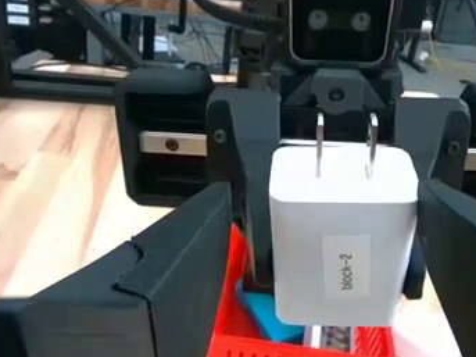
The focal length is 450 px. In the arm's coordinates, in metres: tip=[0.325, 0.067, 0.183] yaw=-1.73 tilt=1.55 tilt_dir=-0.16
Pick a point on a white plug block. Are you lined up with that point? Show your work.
White plug block: at (343, 203)
Where the gripper would land if lowered straight down: (327, 244)
Error right in the picture ≈ 0.001 m
Error up in the picture ≈ -0.003 m
Picture right, in the arm's axes = (cos(yaw), sin(yaw)) = (cos(-1.73), sin(-1.73)) = (-0.159, -0.987)
Picture up, in the arm's axes = (-sin(yaw), cos(yaw)) = (0.987, -0.159)
Move = error right × picture right + error up × picture up = 0.001 × (-0.159, -0.987) + (-0.003) × (0.987, -0.159) = (-0.003, -0.001) m
New position = tip + move = (0.325, 0.067) + (-0.003, -0.001) = (0.322, 0.066) m
Length of the move = √((-0.003)² + (-0.001)²) = 0.003 m
Lined up (within 0.02 m)? 0.003 < 0.02, so yes
